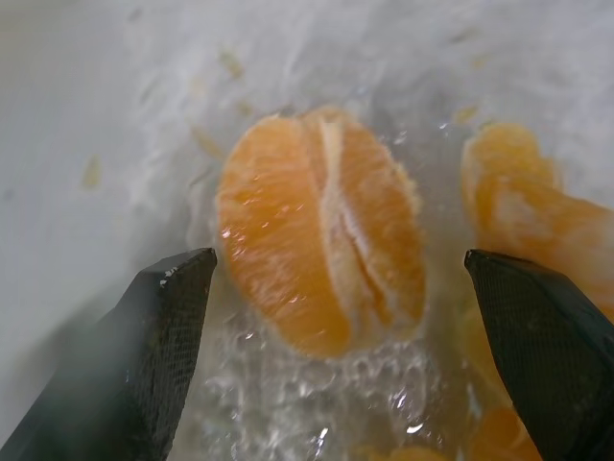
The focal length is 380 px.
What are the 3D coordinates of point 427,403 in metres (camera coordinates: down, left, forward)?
(0.045, -0.032, 0.096)

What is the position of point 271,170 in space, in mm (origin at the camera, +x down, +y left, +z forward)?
(-15, 8, 98)

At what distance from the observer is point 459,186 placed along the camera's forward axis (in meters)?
0.116

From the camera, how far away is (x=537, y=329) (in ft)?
0.232

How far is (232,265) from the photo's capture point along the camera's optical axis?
0.094m

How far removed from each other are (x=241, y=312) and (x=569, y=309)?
75mm

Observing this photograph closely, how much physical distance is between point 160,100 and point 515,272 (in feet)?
0.379

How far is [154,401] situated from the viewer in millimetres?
64

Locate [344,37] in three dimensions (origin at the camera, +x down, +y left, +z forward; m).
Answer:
(-0.071, -0.015, 0.139)

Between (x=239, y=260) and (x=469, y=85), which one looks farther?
(x=469, y=85)

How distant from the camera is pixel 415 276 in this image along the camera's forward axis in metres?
0.100

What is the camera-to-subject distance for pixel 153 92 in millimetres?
125

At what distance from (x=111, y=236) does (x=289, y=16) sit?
0.100 metres

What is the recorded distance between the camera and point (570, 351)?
0.205 ft

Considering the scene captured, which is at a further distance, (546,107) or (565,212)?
(546,107)

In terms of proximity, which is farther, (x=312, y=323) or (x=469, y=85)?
(x=469, y=85)

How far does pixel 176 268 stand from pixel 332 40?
104 mm

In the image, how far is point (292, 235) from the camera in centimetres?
9.4

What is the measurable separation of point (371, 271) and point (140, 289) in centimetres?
5.3

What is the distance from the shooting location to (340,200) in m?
0.097

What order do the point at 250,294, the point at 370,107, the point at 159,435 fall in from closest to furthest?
1. the point at 159,435
2. the point at 250,294
3. the point at 370,107

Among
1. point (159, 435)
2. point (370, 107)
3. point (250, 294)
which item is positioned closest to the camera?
point (159, 435)
